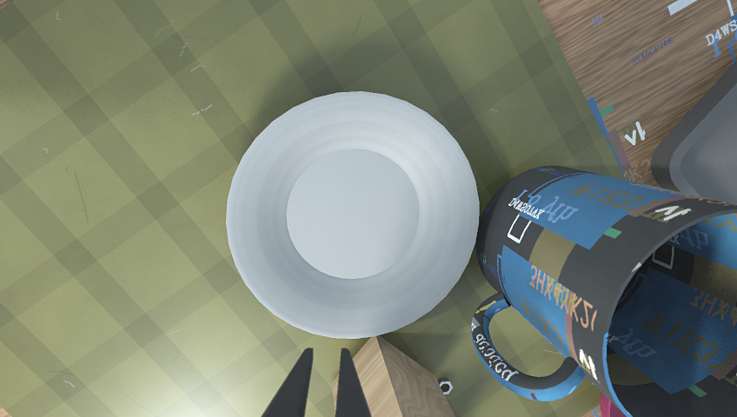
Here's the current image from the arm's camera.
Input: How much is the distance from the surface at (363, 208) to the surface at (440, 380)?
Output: 0.132 meters
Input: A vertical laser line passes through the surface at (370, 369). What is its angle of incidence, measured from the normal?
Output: 90 deg
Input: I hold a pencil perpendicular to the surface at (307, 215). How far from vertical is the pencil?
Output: 0 deg
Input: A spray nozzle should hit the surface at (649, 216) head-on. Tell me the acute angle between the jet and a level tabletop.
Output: 0 deg
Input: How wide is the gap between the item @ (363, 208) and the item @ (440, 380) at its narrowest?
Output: 0.060 meters
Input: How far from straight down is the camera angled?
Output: 15 deg
